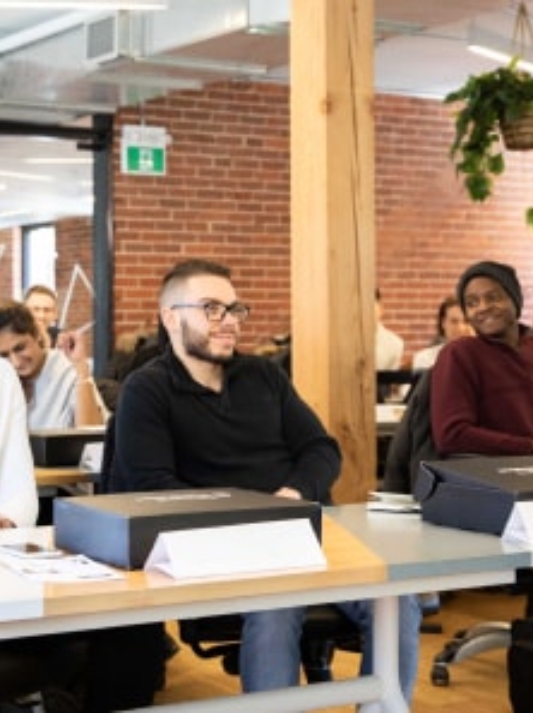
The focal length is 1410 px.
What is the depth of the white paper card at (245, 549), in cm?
209.4
